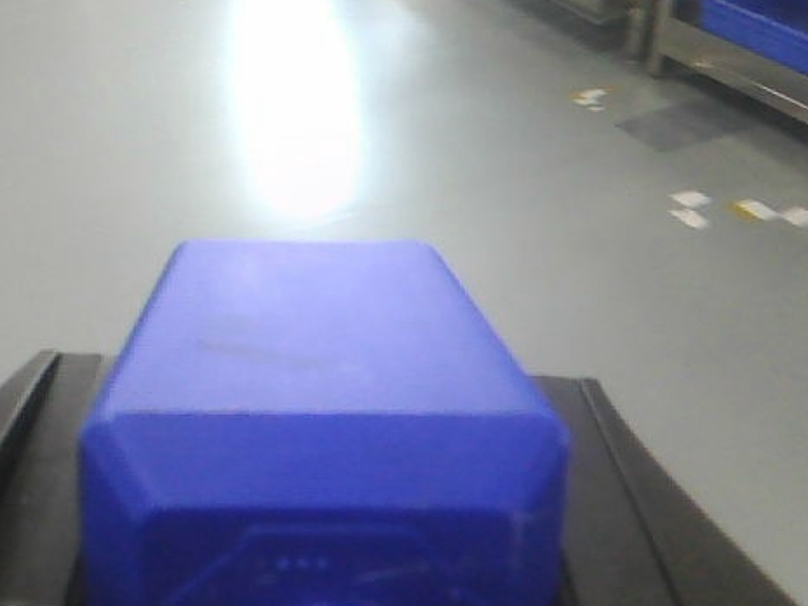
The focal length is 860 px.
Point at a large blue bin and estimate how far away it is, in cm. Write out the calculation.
Pixel: (324, 462)
Edges: (82, 470), (565, 470)
Apparent size = 565 - 82 = 483 px
Actual size ≈ 4.3 cm
Depth = focal length · actual size / apparent size = 860 · 4.3 / 483 = 7.7 cm
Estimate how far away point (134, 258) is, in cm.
179.1
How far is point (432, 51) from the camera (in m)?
2.605
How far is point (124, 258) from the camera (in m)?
1.792
